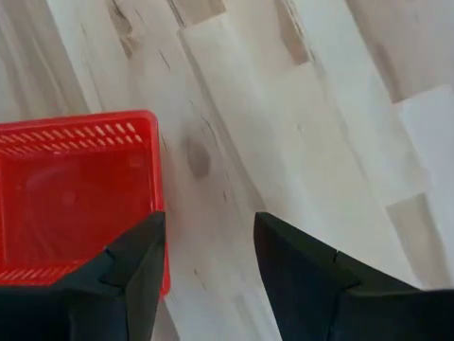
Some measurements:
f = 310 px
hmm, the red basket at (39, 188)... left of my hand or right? left
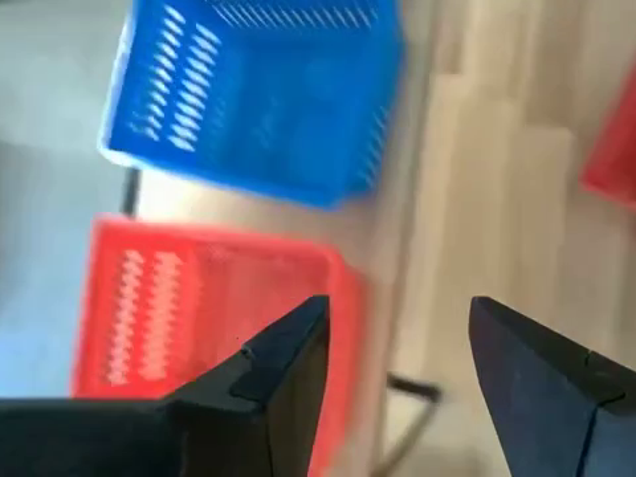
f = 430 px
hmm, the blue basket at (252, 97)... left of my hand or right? left
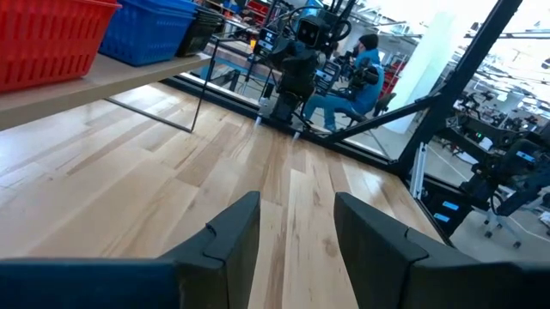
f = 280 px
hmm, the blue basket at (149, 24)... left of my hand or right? left
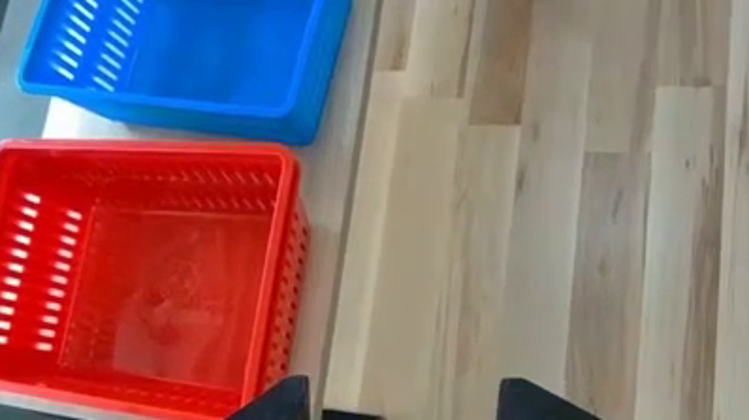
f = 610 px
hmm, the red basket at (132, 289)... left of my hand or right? left
